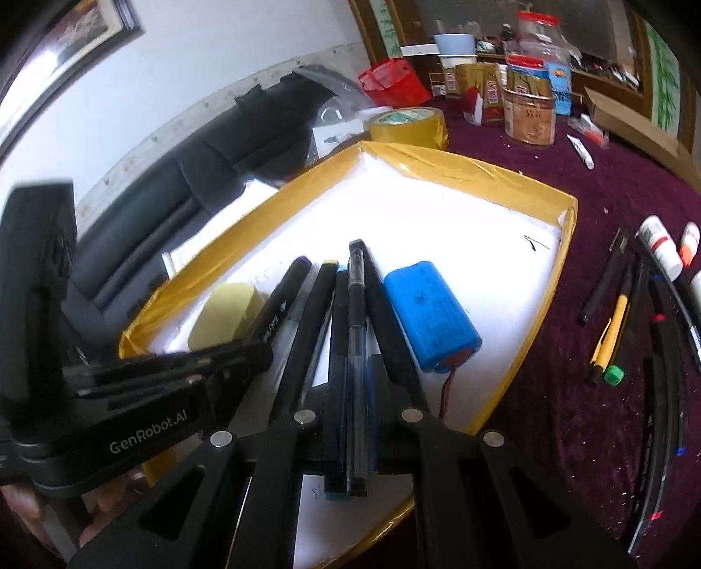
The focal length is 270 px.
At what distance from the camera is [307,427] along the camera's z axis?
7.2cm

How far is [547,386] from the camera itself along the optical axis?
0.396 feet

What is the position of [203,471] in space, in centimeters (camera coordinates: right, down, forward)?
(-4.0, 4.7, 5.2)

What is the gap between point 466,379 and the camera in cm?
13.0

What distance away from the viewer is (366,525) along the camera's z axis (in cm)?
9.7

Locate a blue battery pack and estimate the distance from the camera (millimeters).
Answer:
(432, 315), 139 millimeters

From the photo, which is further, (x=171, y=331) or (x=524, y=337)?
(x=171, y=331)

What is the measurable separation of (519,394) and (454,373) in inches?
1.74

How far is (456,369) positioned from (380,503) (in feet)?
0.269

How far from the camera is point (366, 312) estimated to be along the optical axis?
0.501 ft

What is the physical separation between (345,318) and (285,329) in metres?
0.047

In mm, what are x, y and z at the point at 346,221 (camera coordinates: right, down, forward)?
(-5, -68, 239)

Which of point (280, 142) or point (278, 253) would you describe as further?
point (280, 142)

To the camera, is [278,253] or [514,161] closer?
[278,253]

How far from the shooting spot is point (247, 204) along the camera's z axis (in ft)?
1.075

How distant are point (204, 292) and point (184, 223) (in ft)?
2.961

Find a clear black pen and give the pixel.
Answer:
[356, 307]

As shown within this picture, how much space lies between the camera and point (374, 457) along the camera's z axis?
0.217 ft

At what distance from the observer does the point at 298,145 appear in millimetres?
1075
